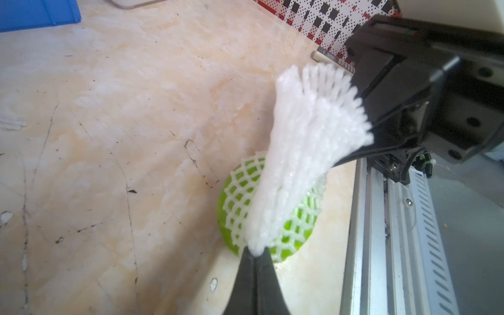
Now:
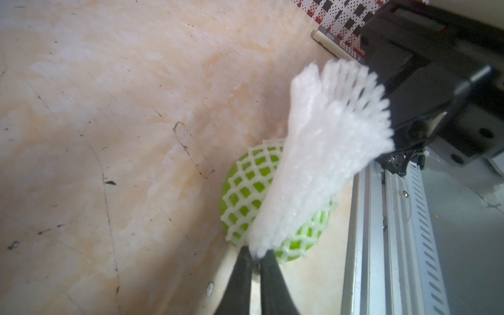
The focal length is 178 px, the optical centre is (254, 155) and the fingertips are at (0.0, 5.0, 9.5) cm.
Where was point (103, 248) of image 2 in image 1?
[125, 245]
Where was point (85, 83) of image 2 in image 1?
[115, 111]
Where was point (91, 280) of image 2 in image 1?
[116, 271]
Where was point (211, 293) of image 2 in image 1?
[214, 288]
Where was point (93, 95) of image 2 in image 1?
[120, 121]
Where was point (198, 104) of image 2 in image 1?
[205, 124]
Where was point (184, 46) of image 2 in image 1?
[195, 75]
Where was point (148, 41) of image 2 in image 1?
[164, 73]
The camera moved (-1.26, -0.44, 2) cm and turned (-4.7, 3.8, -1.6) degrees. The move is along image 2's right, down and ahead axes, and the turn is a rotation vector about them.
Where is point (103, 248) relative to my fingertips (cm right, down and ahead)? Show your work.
In image 1: (125, 245)
Lens distortion: small
Corrected for the turn = (125, 245) rotated by (4.7, -3.8, 1.6) degrees = (109, 228)
Disparity in y = 228 - 248 = -20 px
Pixels from centre = 228 - 155 = 73 px
Depth = (focal length * move down - pixels from centre * move ahead) / disparity = (178 * (-0.44) - 73 * 2) / (-20) = (-78.32 - 146) / (-20) = -224.32 / (-20) = 11.2 cm
Right of the camera ~ -9.6 cm
Down from the camera ~ 5.5 cm
Offset = (right, down, depth) - fingertips = (-9.6, 5.5, 11.2) - (0.0, 5.0, 9.5) = (-9.6, 0.5, 1.7) cm
Between the fingers? no
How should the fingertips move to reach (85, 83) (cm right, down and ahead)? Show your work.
In image 1: (115, 111)
Lens distortion: small
Corrected for the turn = (115, 111) rotated by (4.7, -3.8, 1.6) degrees = (93, 88)
Disparity in x = 93 - 85 = 8 px, too small to triangulate
Estimated depth ~ 14.6 cm
Right of the camera ~ -14.0 cm
Down from the camera ~ -5.6 cm
Offset = (right, down, depth) - fingertips = (-14.0, -5.6, 14.6) - (0.0, 5.0, 9.5) = (-14.0, -10.6, 5.1) cm
Between the fingers? no
